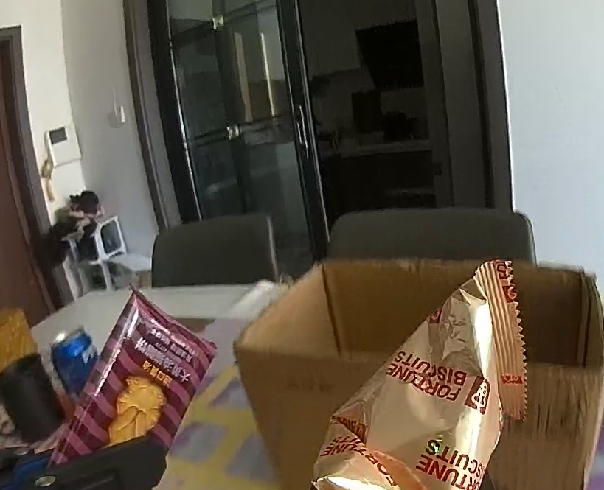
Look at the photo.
The camera sees the spot at pixel column 108, row 189 at a depth of 87.7 inches.
From the camera, the spot at pixel column 231, row 80 is more distant than the spot at pixel column 429, row 368 by 69.1 inches.
Seen from the camera, the spot at pixel column 504, row 485 lies at a depth of 8.8 inches.
In the depth comparison of the spot at pixel column 512, row 194 and the spot at pixel column 451, row 387, the closer one is the spot at pixel column 451, row 387.
Measured from the camera, the spot at pixel column 343, row 312 is 16.3 inches away.
